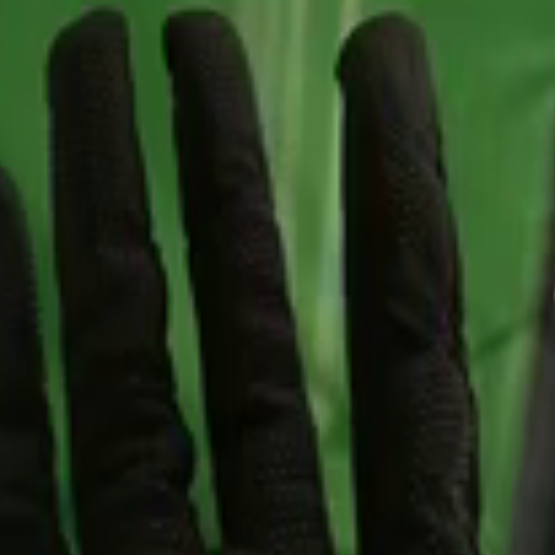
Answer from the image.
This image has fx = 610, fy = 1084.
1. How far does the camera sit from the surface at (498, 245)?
The surface at (498, 245) sits about 139 centimeters away.
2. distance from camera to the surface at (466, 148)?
The camera is 135 centimeters from the surface at (466, 148).
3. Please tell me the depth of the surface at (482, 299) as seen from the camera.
About 139 centimeters from the camera.
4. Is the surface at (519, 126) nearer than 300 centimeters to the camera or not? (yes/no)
Yes.
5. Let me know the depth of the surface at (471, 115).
The depth is 134 centimeters.
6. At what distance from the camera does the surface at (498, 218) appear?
It's 138 centimeters away.
